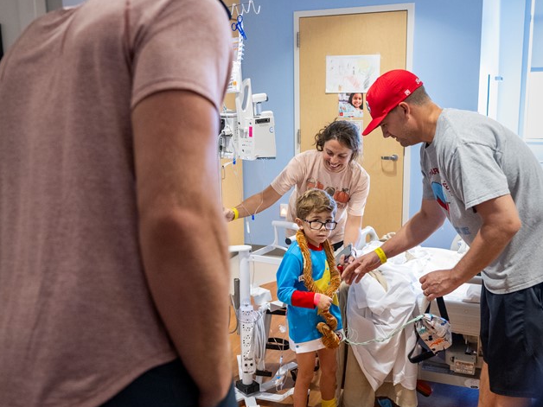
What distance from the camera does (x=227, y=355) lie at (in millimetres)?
817

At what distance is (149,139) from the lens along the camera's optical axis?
69 cm

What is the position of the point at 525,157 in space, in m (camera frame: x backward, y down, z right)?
(-1.78, -0.14, 0.76)

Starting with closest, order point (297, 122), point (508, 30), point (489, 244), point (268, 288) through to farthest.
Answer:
point (489, 244) → point (268, 288) → point (297, 122) → point (508, 30)

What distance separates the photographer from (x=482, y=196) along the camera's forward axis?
1655 mm

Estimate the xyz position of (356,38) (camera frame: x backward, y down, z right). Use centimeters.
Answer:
(-456, -129, 66)

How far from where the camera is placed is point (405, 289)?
2.43 m

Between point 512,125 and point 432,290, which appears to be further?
point 512,125

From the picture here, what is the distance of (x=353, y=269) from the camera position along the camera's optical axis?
7.18 feet

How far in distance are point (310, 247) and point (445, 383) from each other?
855 mm

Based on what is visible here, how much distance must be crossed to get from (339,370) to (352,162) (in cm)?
101

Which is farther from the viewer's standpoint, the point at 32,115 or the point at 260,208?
the point at 260,208

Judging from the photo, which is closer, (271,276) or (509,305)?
(509,305)

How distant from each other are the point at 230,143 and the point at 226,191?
2.29 meters

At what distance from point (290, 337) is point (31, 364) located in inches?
68.7

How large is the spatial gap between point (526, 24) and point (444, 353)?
481cm

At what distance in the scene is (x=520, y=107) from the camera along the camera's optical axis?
253 inches

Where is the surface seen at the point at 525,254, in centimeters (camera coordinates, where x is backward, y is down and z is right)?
(-181, 15, 77)

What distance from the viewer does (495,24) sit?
5.31 m

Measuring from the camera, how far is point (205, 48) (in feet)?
2.38

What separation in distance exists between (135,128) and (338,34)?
4139 mm

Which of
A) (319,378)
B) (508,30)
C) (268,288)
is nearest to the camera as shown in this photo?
(319,378)

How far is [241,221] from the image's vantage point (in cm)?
492
